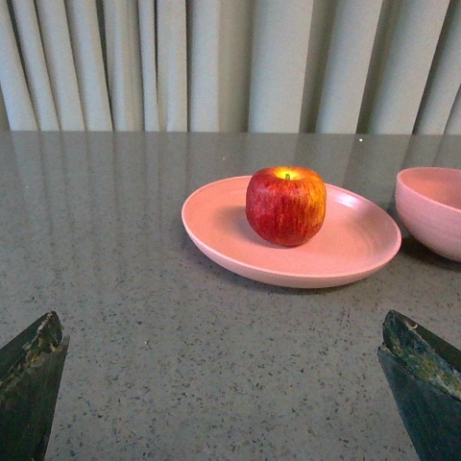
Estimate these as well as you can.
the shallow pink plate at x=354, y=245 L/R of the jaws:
Right.
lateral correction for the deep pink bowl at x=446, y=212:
Right.
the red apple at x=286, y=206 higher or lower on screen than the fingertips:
Higher.
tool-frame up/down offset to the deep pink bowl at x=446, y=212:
Down by 6 cm.
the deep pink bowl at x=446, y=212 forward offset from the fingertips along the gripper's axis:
19 cm.
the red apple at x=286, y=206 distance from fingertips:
23 cm.
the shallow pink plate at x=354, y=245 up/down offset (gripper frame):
Down by 11 cm.
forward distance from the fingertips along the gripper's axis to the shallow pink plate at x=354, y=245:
22 cm.
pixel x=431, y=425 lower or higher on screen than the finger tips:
Lower.
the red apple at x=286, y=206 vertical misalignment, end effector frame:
Down by 7 cm.
